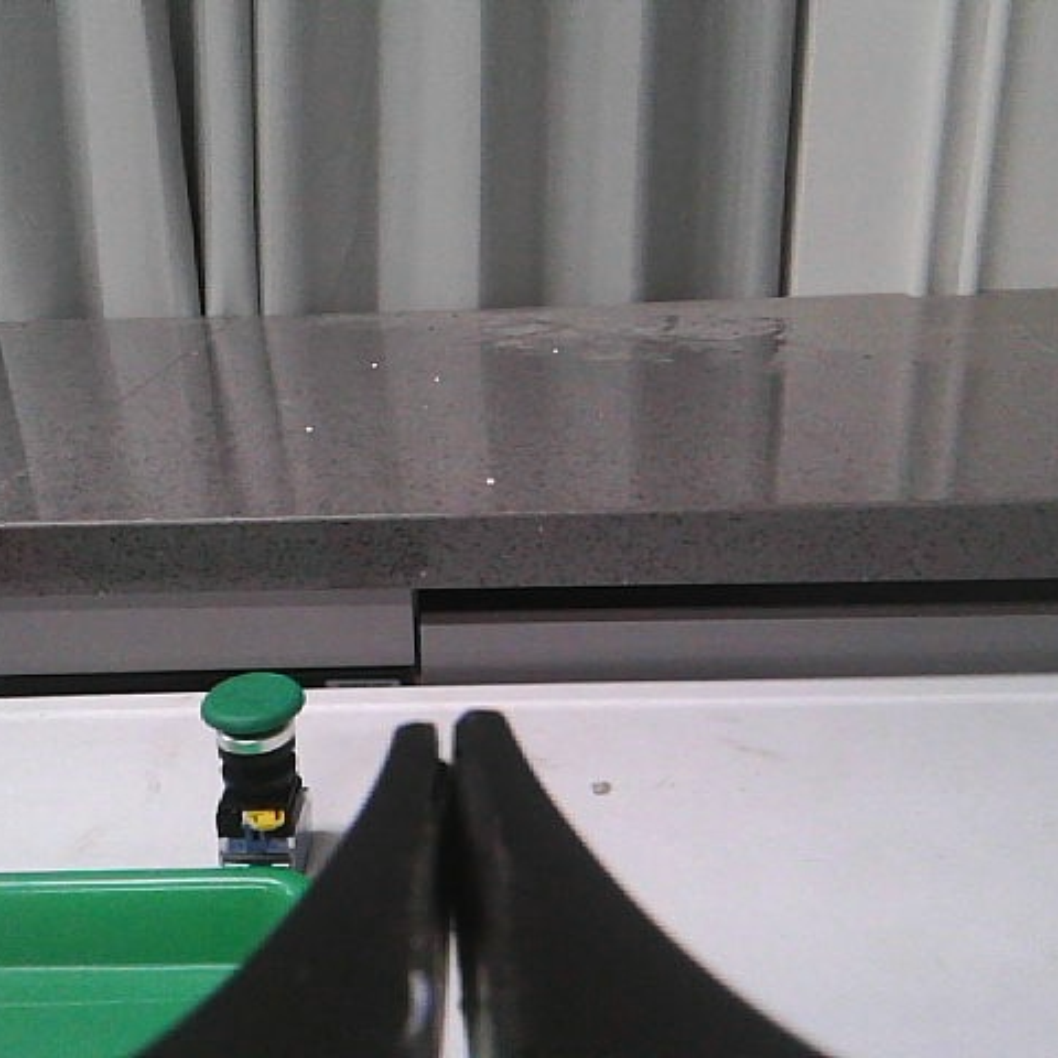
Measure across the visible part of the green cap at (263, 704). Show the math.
Real size: about 3.8 cm
Endpoints: (203, 704), (303, 704)
Size in the image = 303 - 203 = 100 px
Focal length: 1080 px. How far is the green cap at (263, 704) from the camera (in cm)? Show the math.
Depth = focal length * real size / size in the image = 1080 * 3.8 / 100 = 41.0 cm
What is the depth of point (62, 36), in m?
1.073
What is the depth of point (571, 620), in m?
0.560
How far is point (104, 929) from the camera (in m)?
0.387
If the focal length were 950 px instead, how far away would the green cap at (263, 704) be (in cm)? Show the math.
Depth = focal length * real size / size in the image = 950 * 3.8 / 100 = 36.1 cm
